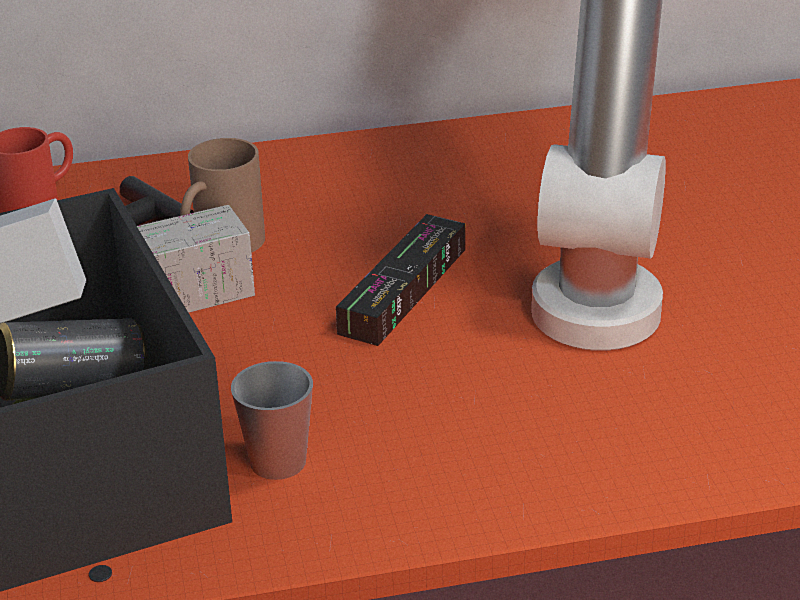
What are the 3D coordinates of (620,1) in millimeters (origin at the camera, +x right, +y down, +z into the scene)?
(196, -266, 1408)

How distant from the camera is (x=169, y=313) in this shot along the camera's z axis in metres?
1.325

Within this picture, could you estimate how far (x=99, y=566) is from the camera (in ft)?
4.215

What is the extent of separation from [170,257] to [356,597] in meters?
0.434

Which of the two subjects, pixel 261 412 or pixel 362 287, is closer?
pixel 261 412

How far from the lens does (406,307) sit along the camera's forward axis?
157.8cm

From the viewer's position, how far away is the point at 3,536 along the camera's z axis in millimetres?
1239

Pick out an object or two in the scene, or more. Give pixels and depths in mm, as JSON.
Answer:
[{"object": "mug", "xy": [29, 167], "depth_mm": 1725}, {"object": "box", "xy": [400, 280], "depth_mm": 1574}]

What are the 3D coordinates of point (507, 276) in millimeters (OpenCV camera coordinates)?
(111, -24, 1640)

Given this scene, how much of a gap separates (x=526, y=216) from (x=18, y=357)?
0.641m

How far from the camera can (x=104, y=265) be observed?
1.495 meters

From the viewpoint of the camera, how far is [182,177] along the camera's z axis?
183.3 cm

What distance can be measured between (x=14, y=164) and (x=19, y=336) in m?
0.447

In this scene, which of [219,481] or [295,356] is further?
[295,356]

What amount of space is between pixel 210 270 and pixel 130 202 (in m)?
0.249

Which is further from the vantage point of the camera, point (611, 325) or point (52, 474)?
point (611, 325)

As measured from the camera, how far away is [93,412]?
1.215m

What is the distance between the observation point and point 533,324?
156.6cm
